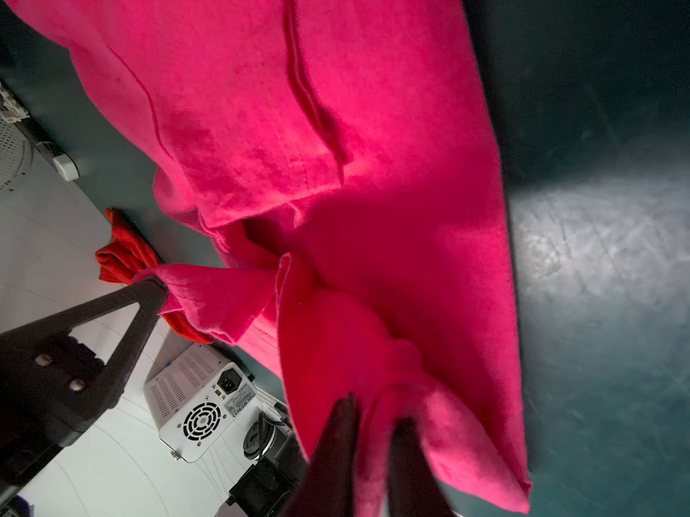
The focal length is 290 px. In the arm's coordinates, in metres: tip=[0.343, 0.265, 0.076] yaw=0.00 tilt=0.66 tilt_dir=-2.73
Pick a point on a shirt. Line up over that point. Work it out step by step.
Shirt: at (298, 111)
Spot straight below the gripper: (427, 311)
Offset right in the picture ≈ -0.058 m
Offset up in the picture ≈ 0.069 m
Picture right, in the arm's axes = (cos(yaw), sin(yaw)) = (cos(0.00), sin(0.00)) = (1.000, 0.000)
Picture up, in the arm's axes = (-sin(yaw), cos(yaw)) = (0.000, 1.000)
Move = offset right × picture right + offset up × picture up = -0.058 × (1.000, 0.000) + 0.069 × (0.000, 1.000) = (-0.058, 0.069) m
Target = tip + move = (0.343, 0.265) + (-0.058, 0.069) = (0.285, 0.334) m
Length of the move = √((-0.058)² + 0.069²) = 0.090 m
Already lined up (within 0.02 m)? 0.090 ≥ 0.02, so no
